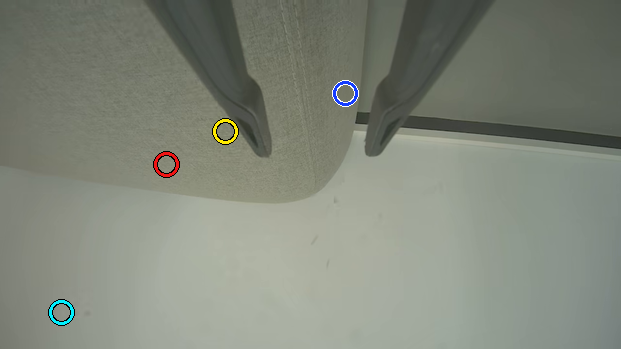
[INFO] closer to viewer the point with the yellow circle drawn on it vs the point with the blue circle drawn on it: the point with the yellow circle drawn on it
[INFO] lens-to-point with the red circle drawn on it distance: 24 centimetres
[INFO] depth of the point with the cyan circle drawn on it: 38 centimetres
